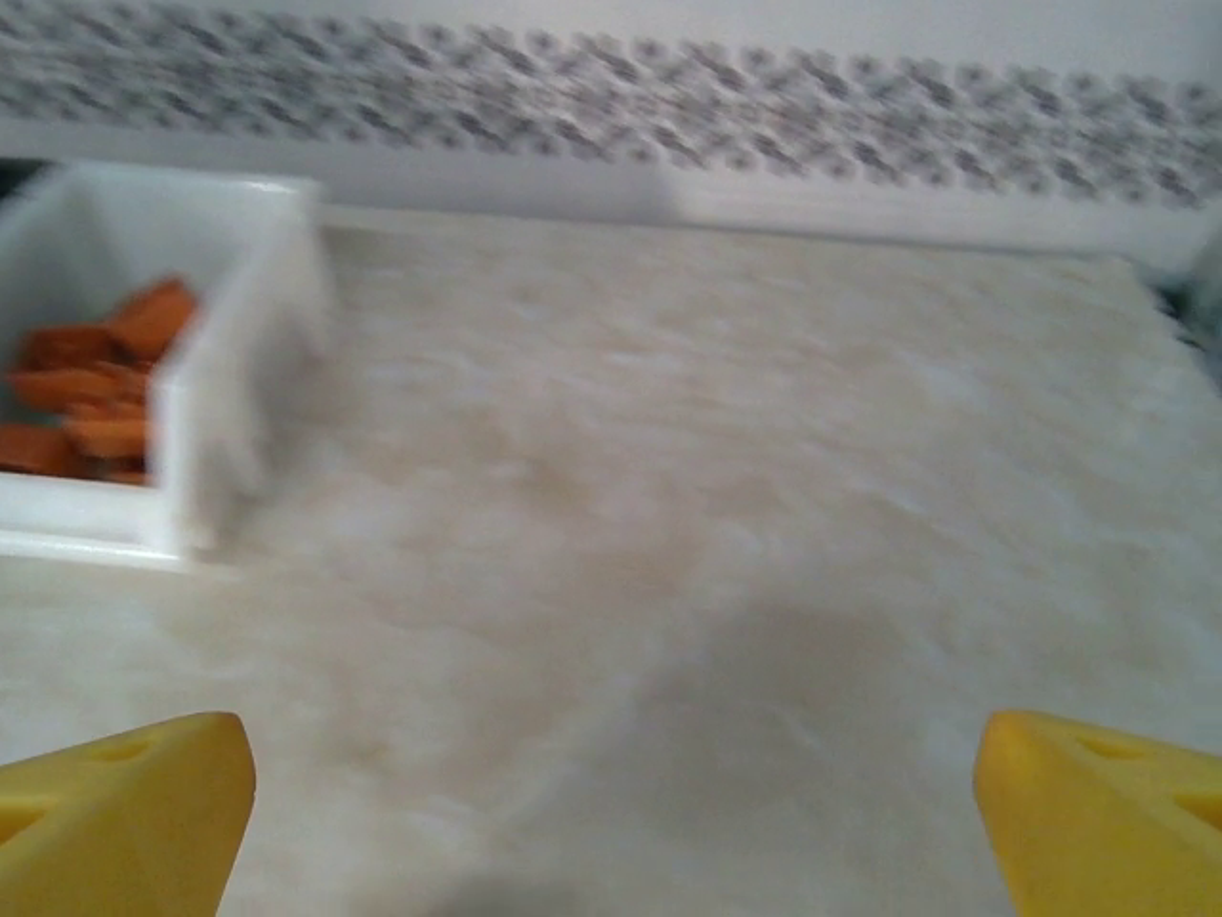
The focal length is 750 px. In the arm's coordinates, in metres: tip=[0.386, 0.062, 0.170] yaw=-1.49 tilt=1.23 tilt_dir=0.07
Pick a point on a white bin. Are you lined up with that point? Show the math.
White bin: at (96, 230)
Where the gripper would land if it went straight down: below the picture
Offset right in the picture: about -0.239 m
Offset up in the picture: about 0.285 m
Picture right, in the arm's axes = (cos(yaw), sin(yaw)) = (cos(-1.49), sin(-1.49)) = (0.081, -0.997)
Picture up, in the arm's axes = (-sin(yaw), cos(yaw)) = (0.997, 0.081)
Move = offset right * picture right + offset up * picture up = -0.239 * (0.081, -0.997) + 0.285 * (0.997, 0.081) = (0.265, 0.261) m
Goal = tip + move = (0.386, 0.062) + (0.265, 0.261) = (0.651, 0.323) m
Length of the move = sqrt(0.265^2 + 0.261^2) = 0.372 m
Lined up (within 0.02 m)? 0.372 >= 0.02, so no
